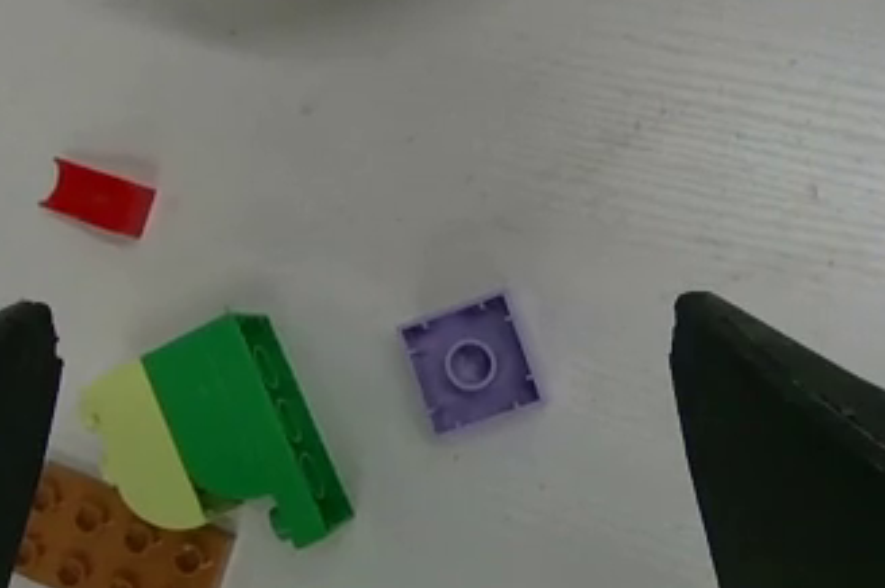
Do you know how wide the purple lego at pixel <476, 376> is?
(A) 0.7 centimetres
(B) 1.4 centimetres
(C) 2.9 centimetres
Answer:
(C)
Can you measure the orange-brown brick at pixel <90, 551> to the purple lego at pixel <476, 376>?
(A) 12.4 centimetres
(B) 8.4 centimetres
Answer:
(A)
